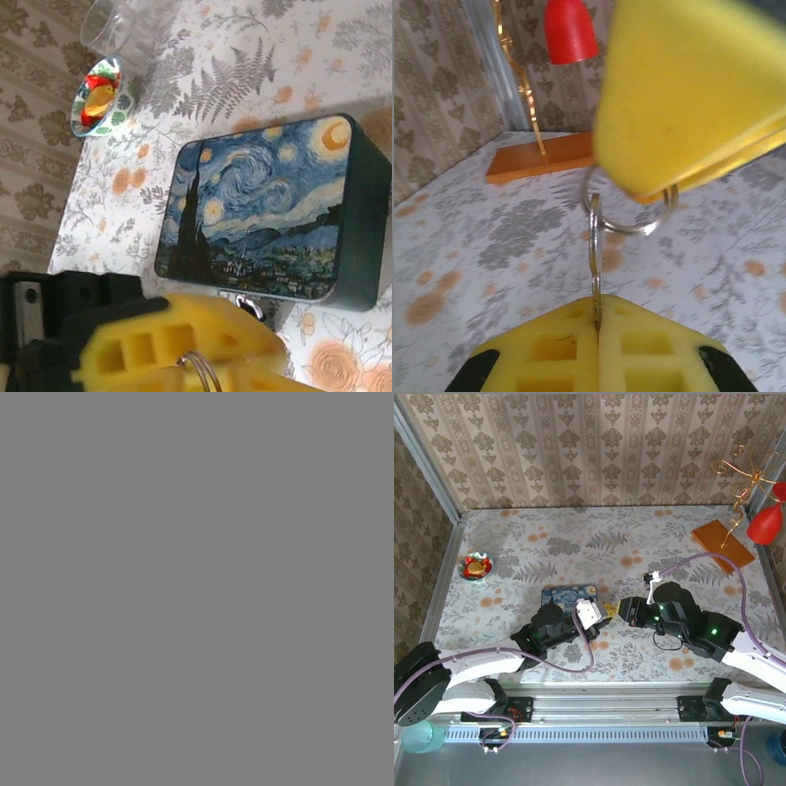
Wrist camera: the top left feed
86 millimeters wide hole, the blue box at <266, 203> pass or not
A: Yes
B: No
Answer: B
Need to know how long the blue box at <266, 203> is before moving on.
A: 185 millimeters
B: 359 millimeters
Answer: A
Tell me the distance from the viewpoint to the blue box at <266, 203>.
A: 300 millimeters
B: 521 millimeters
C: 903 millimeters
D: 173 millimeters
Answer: A
